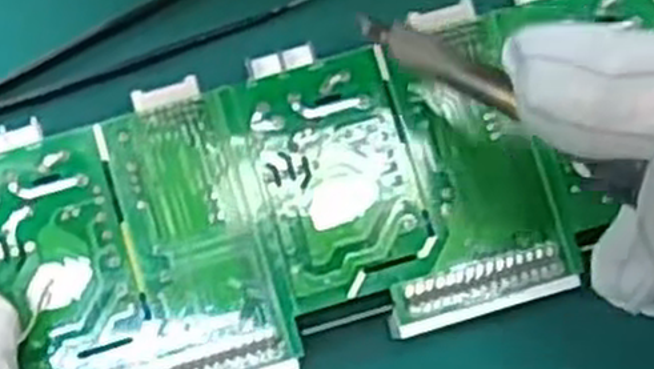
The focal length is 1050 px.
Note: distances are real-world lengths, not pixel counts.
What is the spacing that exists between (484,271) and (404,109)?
44 millimetres

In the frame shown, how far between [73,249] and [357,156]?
0.07 m

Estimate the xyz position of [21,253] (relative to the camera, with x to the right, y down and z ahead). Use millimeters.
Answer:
(-73, 17, 248)

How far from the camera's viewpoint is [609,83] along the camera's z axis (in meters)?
0.19

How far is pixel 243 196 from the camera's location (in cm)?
25.1

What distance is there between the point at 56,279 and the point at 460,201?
0.10 metres

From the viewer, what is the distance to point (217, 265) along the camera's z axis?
0.25 meters

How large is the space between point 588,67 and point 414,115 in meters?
0.07

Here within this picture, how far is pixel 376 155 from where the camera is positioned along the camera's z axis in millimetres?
255

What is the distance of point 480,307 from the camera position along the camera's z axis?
0.25 m

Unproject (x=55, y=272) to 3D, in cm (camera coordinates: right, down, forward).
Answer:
(-6.5, 2.1, 24.8)

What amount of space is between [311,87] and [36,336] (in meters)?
0.09

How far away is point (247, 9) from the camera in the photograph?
0.897 ft

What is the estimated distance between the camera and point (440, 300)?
0.824 ft

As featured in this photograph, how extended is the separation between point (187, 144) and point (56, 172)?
32mm

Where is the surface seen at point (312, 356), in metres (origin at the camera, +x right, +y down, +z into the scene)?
(-0.004, 0.045, 0.274)

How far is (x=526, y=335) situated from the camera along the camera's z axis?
0.28 meters

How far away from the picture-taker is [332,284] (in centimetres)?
25.1
